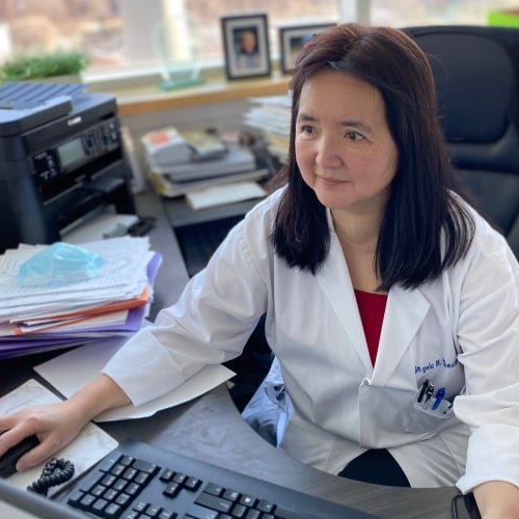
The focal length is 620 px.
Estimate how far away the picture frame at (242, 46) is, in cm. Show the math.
Opposite edges: (243, 14), (249, 78)
Physical size ≈ 20.8 cm
Size in pixels = √((249 − 243)² + (78 − 14)²) = 64 px
Depth = focal length × physical size ÷ size in pixels = 620 × 20.8 ÷ 64 = 201.5 cm
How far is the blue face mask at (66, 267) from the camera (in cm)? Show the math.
Opposite edges: (19, 265), (104, 264)
Physical size ≈ 14.7 cm
Size in pixels = √((104 − 19)² + (265 − 264)²) = 85 px
Depth = focal length × physical size ÷ size in pixels = 620 × 14.7 ÷ 85 = 107.2 cm
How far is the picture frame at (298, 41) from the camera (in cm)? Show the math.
Opposite edges: (330, 22), (283, 74)
Physical size ≈ 23.1 cm
Size in pixels = √((330 − 283)² + (74 − 22)²) = 70 px
Depth = focal length × physical size ÷ size in pixels = 620 × 23.1 ÷ 70 = 204.6 cm
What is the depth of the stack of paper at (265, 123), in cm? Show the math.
Opposite edges: (283, 94), (283, 163)
Physical size ≈ 19.2 cm
Size in pixels = 163 − 94 = 69 px
Depth = focal length × physical size ÷ size in pixels = 620 × 19.2 ÷ 69 = 172.5 cm
